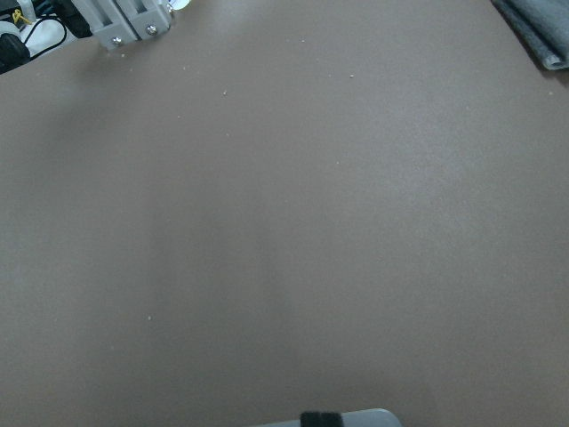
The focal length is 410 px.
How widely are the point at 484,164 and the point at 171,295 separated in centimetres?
21.0

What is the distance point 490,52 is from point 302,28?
0.145 m

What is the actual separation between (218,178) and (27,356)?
17.0 centimetres

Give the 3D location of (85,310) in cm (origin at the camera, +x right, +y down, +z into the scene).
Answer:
(-13.1, 6.4, 27.0)

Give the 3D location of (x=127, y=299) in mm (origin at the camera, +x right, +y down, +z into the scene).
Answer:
(-102, 56, 266)

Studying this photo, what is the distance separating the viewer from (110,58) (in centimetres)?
38.1

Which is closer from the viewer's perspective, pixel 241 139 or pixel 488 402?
pixel 488 402

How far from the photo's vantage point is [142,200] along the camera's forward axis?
29.9 cm

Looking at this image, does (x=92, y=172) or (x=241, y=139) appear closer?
(x=241, y=139)

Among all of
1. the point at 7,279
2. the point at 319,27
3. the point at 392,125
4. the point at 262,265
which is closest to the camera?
the point at 262,265

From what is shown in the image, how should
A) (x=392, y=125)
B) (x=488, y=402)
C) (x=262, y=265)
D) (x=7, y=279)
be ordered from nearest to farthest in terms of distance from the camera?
1. (x=488, y=402)
2. (x=262, y=265)
3. (x=392, y=125)
4. (x=7, y=279)

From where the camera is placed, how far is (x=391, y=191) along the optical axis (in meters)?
0.255

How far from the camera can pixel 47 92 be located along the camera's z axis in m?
0.382

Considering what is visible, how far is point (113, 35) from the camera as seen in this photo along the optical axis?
36.4 cm

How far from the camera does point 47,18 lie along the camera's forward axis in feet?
1.856

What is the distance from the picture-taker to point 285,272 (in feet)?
0.814

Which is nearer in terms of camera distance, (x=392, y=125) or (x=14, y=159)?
(x=392, y=125)

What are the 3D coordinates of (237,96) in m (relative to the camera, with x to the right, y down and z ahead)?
(-0.037, -0.091, 0.322)

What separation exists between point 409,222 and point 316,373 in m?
0.100

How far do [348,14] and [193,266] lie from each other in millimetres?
234

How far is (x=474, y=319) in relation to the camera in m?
0.212

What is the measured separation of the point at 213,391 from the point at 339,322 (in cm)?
7.9

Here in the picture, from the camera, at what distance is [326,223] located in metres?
0.256
